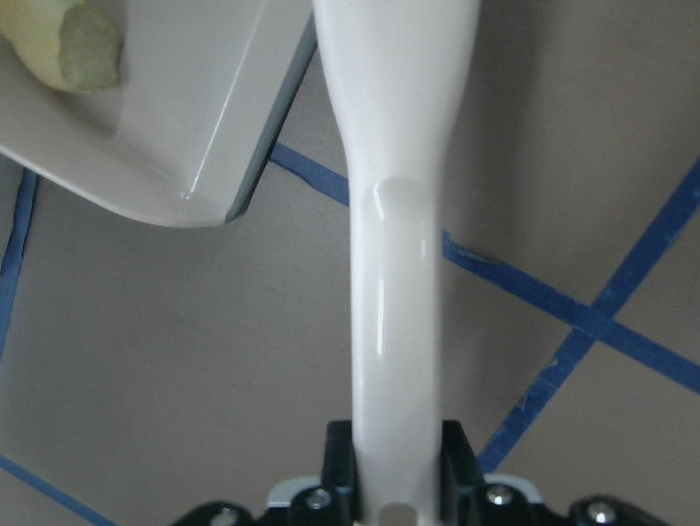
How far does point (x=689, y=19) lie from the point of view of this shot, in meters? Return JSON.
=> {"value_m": 0.158}
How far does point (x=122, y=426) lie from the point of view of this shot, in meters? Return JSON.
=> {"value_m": 0.274}
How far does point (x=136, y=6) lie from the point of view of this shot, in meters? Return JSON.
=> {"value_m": 0.202}
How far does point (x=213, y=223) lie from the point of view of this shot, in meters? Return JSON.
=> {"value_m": 0.220}
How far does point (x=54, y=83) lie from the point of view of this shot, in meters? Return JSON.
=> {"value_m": 0.196}
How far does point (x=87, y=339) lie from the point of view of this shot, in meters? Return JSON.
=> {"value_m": 0.262}
